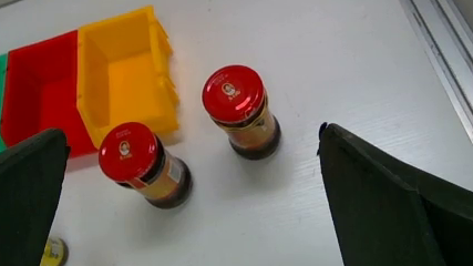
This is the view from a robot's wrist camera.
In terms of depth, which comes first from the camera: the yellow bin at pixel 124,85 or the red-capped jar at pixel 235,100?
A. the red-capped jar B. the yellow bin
A. the red-capped jar
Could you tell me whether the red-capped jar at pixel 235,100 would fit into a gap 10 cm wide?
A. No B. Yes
B. Yes
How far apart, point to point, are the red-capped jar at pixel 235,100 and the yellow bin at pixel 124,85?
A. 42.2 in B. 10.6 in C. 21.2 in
B. 10.6 in
